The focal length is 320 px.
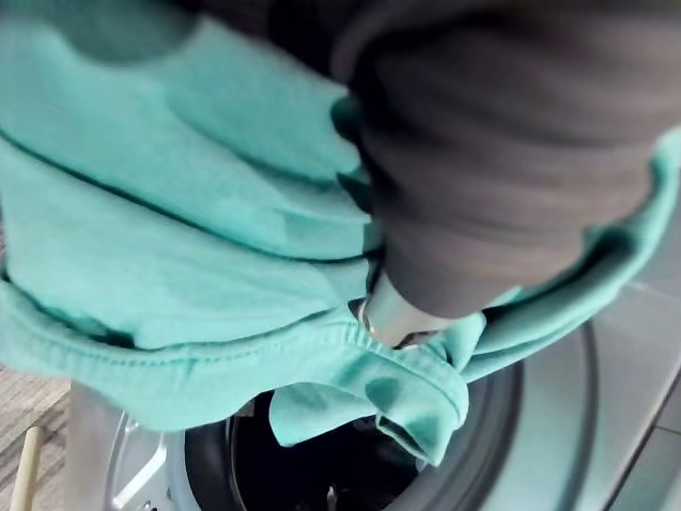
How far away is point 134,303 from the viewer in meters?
0.076

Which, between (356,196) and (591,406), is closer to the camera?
(356,196)

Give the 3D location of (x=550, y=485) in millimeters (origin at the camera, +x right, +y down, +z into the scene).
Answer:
(102, 112, 149)

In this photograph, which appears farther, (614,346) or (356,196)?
(614,346)

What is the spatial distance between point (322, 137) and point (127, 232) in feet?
0.149

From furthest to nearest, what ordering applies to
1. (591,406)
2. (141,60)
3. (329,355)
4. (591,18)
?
(591,406) > (329,355) > (141,60) > (591,18)

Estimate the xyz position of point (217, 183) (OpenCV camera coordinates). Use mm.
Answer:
(-26, -15, 70)

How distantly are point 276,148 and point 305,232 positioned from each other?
0.77 inches

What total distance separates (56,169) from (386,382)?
10.4cm

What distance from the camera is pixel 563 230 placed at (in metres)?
0.059

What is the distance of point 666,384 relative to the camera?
147 mm

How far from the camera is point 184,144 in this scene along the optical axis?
0.066m

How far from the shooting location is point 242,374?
9.0 cm

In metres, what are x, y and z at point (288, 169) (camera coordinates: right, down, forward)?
(-0.011, -0.019, 0.072)

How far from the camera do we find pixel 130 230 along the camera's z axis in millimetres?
69

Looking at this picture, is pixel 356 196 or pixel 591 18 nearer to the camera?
pixel 591 18

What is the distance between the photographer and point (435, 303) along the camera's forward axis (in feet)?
0.255

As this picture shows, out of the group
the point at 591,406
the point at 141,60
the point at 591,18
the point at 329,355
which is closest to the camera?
the point at 591,18

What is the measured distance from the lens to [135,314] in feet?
0.254

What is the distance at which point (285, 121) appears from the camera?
2.66 inches

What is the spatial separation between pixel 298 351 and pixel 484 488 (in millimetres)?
152

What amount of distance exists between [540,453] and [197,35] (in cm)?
21.6

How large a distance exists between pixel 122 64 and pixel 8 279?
0.176 feet
